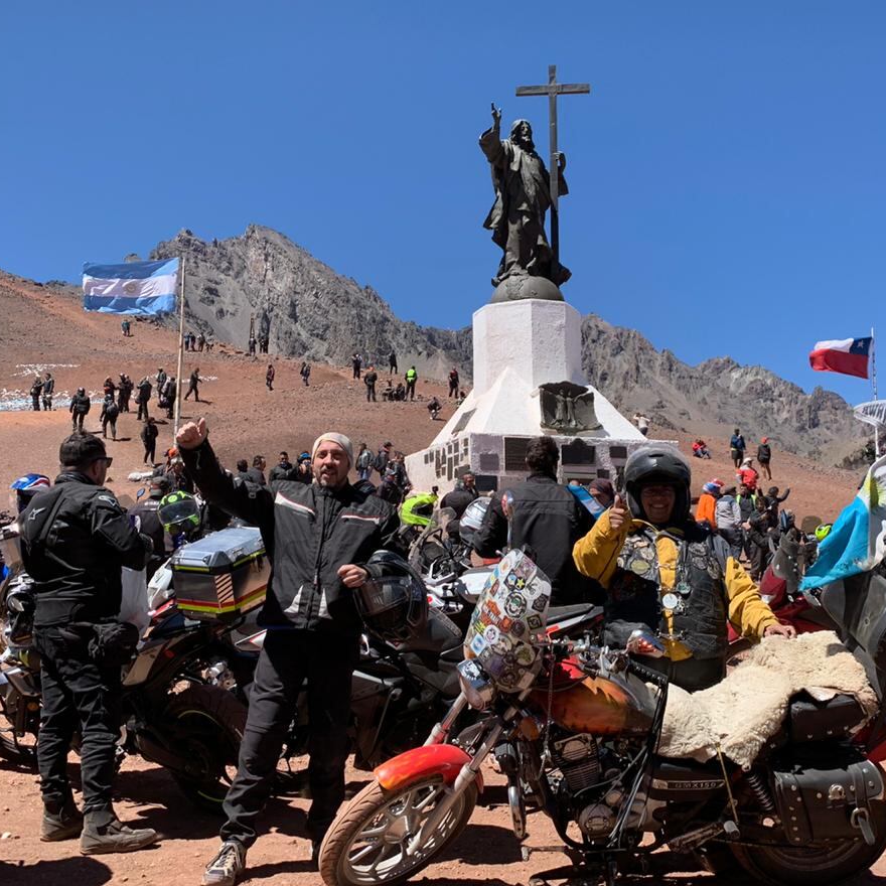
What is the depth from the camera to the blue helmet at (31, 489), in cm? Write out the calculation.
Edge pixels: (16, 511), (50, 478)
True size across the view ≈ 25.5 cm
Apparent size = √((50 - 16)² + (511 - 478)²) = 47 px
Focal length ≈ 950 px
Depth = focal length · true size / apparent size = 950 · 25.5 / 47 = 515.4 cm
